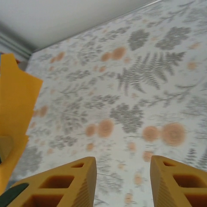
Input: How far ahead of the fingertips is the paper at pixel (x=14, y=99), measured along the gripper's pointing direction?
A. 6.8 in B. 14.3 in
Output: A. 6.8 in
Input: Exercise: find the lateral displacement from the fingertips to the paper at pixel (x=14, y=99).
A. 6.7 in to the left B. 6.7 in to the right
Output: A. 6.7 in to the left
